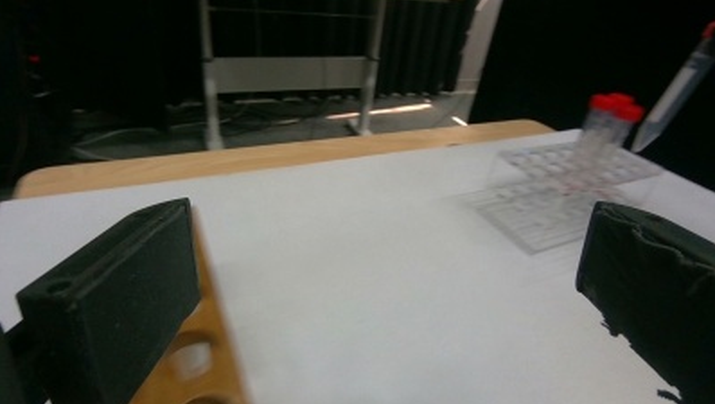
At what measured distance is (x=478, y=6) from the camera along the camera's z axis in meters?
2.485

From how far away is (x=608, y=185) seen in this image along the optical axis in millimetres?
365

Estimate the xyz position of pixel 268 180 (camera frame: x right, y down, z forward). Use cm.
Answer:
(-9.7, -2.3, 42.4)

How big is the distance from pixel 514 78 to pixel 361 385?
4.677ft

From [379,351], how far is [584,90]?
119.6 centimetres

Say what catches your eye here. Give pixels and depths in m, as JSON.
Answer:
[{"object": "rack", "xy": [559, 193], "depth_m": 0.337}, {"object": "held tube", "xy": [683, 81], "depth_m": 0.339}]

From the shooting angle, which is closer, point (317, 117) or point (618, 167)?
point (618, 167)

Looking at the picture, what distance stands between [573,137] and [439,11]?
201.9cm

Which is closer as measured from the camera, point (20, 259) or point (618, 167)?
point (20, 259)

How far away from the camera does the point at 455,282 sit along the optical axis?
0.328 meters

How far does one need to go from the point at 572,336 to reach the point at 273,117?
1.992 m

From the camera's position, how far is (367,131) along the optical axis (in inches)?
79.51

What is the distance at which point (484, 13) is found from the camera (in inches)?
99.94

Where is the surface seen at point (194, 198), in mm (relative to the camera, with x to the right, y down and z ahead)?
(-160, -4, 380)

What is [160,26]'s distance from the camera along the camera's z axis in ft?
5.928

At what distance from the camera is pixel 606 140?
40.1 cm

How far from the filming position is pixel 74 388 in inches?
2.28

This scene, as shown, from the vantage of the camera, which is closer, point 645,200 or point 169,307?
point 169,307
